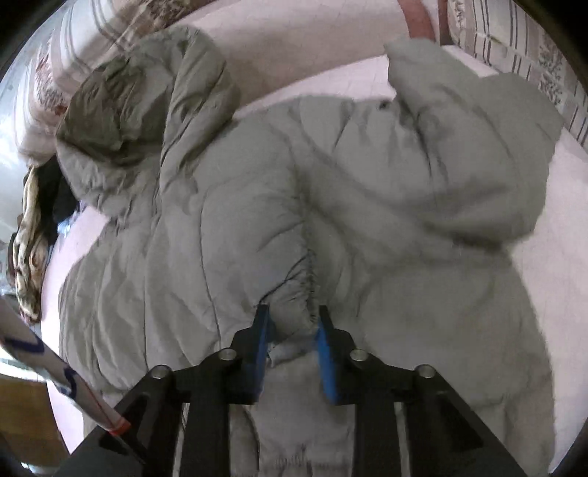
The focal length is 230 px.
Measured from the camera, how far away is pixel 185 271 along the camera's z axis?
16.3cm

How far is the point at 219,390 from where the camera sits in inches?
2.37

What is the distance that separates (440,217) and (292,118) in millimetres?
160

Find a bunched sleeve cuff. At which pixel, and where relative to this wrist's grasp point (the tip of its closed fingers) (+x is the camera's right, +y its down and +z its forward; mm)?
(294,312), offset (1, -4, -12)

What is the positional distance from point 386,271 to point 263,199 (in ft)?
0.299

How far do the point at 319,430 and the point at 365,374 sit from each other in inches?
2.35

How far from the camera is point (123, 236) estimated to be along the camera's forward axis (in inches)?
8.68

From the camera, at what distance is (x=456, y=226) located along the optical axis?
0.111 meters

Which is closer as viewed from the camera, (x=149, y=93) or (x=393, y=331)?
(x=393, y=331)

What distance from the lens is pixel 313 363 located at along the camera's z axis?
11.0 cm

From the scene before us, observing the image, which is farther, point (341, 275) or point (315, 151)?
point (315, 151)

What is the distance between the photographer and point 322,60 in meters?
0.278

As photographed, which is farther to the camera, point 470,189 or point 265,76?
point 265,76

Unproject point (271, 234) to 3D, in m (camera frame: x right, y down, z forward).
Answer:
(-0.012, -0.011, 0.137)

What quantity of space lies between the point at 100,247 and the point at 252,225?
0.264 m

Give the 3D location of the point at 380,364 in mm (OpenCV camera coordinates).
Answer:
(34, 42, 72)

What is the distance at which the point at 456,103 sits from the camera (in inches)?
3.51

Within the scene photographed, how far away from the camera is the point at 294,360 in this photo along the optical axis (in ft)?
0.375
